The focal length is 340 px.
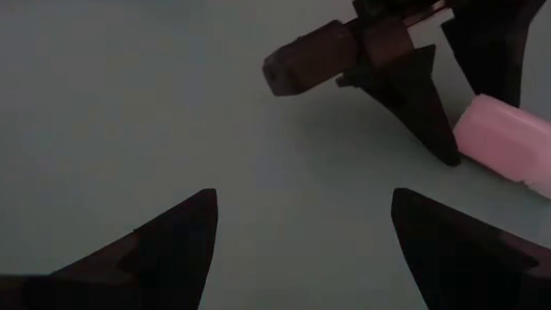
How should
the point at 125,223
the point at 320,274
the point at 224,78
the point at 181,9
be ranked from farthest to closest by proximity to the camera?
1. the point at 181,9
2. the point at 224,78
3. the point at 125,223
4. the point at 320,274

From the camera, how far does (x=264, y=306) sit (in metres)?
0.163

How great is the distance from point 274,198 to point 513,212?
0.125 metres

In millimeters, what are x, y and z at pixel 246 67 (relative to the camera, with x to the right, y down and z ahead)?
(-21, -66, 250)

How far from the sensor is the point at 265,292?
0.166 meters

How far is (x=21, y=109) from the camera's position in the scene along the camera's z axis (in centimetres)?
25.0

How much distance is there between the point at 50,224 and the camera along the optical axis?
0.197 meters

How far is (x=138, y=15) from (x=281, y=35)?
136 mm

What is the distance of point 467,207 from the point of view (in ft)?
0.585

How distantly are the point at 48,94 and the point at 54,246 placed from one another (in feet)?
0.421

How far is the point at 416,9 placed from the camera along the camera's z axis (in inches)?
6.45

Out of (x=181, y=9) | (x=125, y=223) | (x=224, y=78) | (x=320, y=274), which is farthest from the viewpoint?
(x=181, y=9)

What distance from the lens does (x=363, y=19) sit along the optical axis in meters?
0.156

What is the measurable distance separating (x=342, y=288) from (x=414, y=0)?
143 mm

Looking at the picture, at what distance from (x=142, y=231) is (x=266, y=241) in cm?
11.1

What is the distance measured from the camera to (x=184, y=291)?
8.0cm

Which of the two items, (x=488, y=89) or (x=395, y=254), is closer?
(x=395, y=254)

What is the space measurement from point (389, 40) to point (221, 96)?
125 mm

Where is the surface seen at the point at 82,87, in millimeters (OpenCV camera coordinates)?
(-148, -52, 256)

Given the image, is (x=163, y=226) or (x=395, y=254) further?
(x=395, y=254)

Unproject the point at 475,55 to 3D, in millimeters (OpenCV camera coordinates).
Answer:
(117, -58, 194)

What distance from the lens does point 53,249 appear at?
0.619 feet
